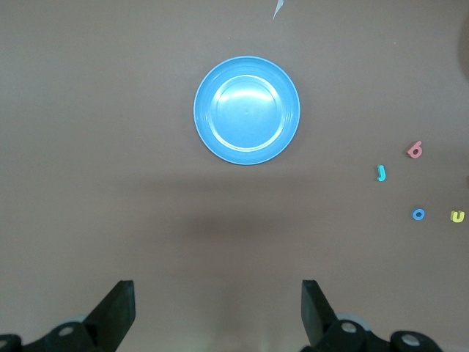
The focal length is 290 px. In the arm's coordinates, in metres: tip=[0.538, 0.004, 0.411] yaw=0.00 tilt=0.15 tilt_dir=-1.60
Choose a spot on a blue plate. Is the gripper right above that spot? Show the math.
Blue plate: at (246, 104)
Going straight down, the gripper lands at: (232, 162)
Error right in the picture ≈ 0.030 m
Error up in the picture ≈ 0.109 m
Picture right, in the arm's axes = (cos(yaw), sin(yaw)) = (cos(0.00), sin(0.00)) = (1.000, 0.000)
Picture up, in the arm's axes = (-sin(yaw), cos(yaw)) = (0.000, 1.000)
Move = error right × picture right + error up × picture up = 0.030 × (1.000, 0.000) + 0.109 × (0.000, 1.000) = (0.030, 0.109) m
Goal = tip + move = (0.538, 0.004) + (0.030, 0.109) = (0.568, 0.113) m
Distance to move = √(0.030² + 0.109²) = 0.113 m
Lined up (within 0.02 m)? 0.113 ≥ 0.02, so no
